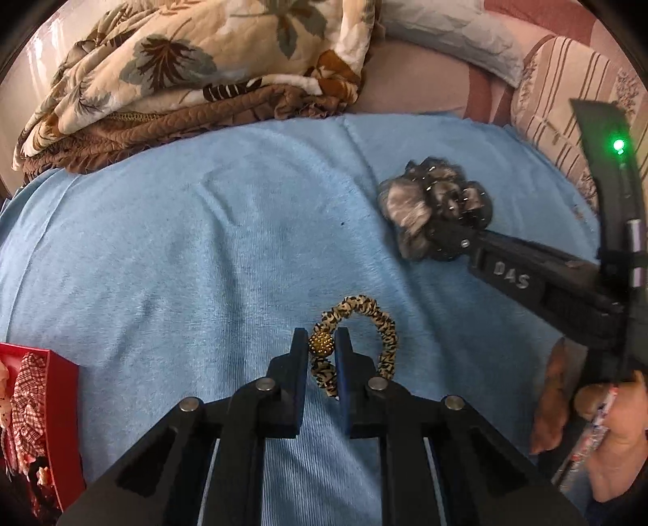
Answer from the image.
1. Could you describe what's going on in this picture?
A black two-fingered gripper reaches over a blue cloth towards a leopard-patterned band with a gold bead. On the right, a hand holds another black device with a green light, its arm ending near a dark, shiny bunched accessory. Patterned blankets and pillows lie at the back, and a red box holding fabric items sits at the left edge.
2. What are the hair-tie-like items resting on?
They are resting on a slightly wrinkled blue cloth.
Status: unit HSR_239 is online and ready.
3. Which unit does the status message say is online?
HSR_239
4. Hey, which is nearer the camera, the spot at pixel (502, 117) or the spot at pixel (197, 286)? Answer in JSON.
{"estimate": "spot at pixel (197, 286)"}
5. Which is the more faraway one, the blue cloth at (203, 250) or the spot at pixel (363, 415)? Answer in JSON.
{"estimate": "blue cloth at (203, 250)"}
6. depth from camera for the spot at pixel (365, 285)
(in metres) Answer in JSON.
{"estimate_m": 0.170}
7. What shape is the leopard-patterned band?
It is a ring with an open middle.
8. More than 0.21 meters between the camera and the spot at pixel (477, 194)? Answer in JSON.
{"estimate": false}
